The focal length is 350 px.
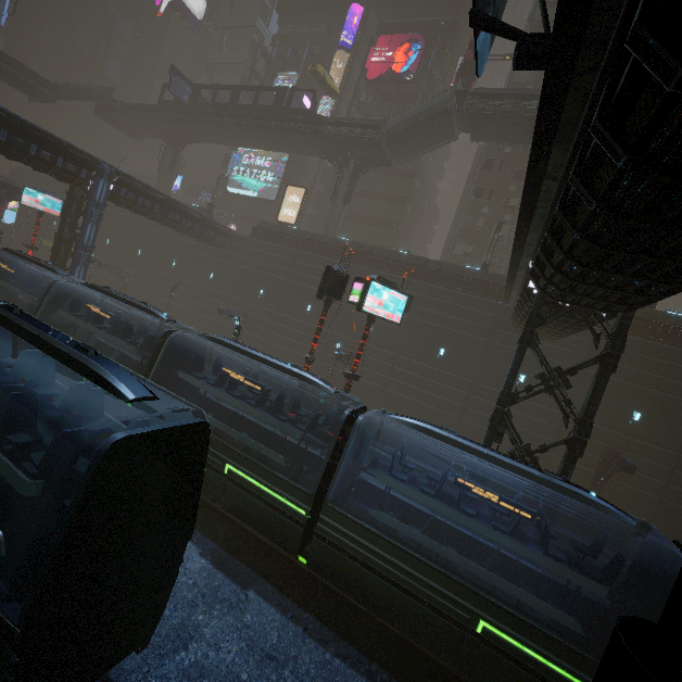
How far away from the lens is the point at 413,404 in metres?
26.9

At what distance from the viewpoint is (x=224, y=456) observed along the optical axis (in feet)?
38.4

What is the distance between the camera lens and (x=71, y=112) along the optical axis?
72660 mm

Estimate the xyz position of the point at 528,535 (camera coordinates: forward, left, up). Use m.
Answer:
(9.63, -5.18, -5.40)

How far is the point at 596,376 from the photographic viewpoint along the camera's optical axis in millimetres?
11836

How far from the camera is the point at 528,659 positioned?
793 centimetres

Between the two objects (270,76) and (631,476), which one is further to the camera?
(270,76)

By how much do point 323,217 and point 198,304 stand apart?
18590 mm

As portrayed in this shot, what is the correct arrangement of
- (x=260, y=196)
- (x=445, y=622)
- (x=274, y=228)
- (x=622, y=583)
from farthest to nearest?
1. (x=260, y=196)
2. (x=274, y=228)
3. (x=622, y=583)
4. (x=445, y=622)

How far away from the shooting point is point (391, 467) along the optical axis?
32.7 ft

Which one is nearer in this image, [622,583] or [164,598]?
[164,598]

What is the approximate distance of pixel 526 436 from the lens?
23.7m

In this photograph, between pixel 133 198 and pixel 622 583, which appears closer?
pixel 622 583

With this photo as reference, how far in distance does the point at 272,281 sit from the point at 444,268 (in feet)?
51.3

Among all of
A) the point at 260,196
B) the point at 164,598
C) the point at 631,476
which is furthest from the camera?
the point at 260,196

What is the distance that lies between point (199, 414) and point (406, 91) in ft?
148

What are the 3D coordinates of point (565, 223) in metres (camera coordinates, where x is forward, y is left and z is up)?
(6.81, -4.38, 2.30)

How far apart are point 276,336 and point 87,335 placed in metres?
15.4

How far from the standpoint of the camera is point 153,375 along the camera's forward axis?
1341 cm

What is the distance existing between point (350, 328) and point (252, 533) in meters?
19.4

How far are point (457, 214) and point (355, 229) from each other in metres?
11.5

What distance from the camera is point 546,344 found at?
77.5 feet

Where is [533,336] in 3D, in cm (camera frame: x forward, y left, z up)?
(1236, -683, 18)
